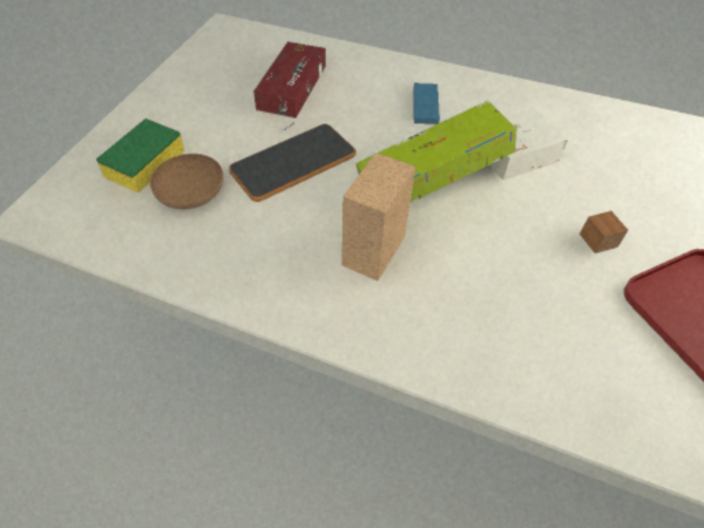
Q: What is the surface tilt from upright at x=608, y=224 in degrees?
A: 90
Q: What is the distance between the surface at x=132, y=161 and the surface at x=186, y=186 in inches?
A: 3
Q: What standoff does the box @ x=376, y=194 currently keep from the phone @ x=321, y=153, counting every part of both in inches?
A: 4
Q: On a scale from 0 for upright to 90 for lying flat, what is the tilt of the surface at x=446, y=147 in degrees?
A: 77
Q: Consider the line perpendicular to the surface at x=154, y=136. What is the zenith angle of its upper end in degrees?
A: 0
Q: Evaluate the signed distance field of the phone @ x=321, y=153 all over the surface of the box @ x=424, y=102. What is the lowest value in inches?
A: 4
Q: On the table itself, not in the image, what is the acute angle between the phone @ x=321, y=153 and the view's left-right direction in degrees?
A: 36
